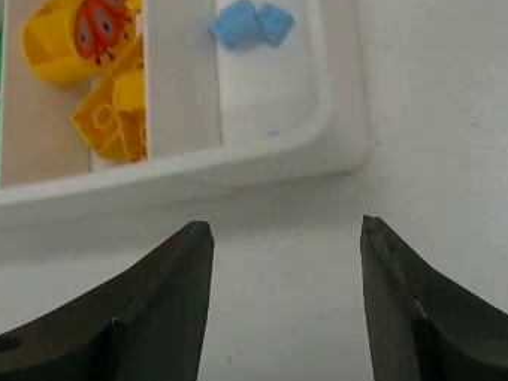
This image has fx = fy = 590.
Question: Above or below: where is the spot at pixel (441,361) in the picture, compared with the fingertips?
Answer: Below.

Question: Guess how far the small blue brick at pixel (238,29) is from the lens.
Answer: 29.7 centimetres.

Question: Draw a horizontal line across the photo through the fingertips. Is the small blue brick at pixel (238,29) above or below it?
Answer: Above.

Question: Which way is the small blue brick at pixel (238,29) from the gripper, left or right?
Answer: Left.

